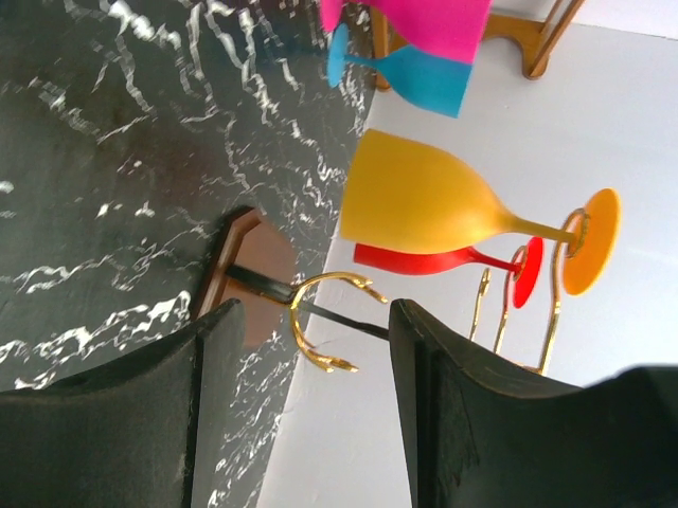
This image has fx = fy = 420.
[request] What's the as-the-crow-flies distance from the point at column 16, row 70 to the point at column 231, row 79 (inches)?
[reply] Just about 6.5in.
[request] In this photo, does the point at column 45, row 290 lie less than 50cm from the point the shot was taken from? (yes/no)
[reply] yes
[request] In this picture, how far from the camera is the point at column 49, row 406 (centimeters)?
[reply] 4.6cm, roughly.
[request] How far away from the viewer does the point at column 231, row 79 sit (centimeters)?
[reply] I'd say 30.7cm.
